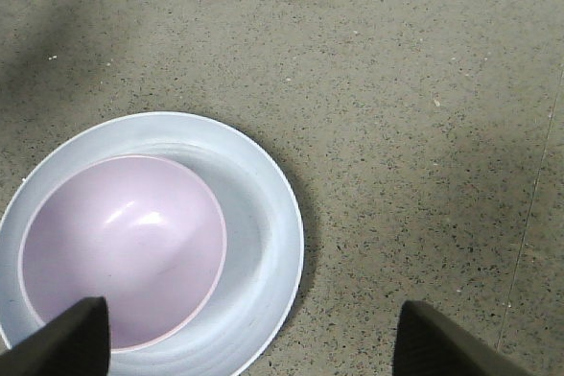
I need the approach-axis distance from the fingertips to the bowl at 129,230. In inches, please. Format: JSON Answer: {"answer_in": 9}
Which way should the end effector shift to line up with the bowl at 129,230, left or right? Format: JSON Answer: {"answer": "left"}
